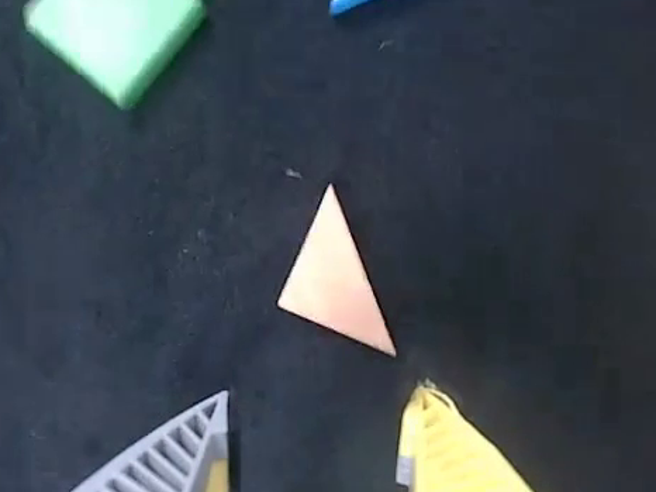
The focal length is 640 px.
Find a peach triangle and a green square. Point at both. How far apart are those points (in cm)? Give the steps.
Peach triangle: at (335, 279), depth ≈ 16.5 cm
Green square: at (116, 33), depth ≈ 16.3 cm
Difference across the image ≈ 8.4 cm
Depth difference = 16.5 - 16.3 = 0.2 cm
Straight-line distance = √(difference across the image² + depth difference²) = √(8.4² + 0.2²) = 8.4 cm
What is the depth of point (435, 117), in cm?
16.9
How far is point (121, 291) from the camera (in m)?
0.175
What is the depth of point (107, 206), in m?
0.174
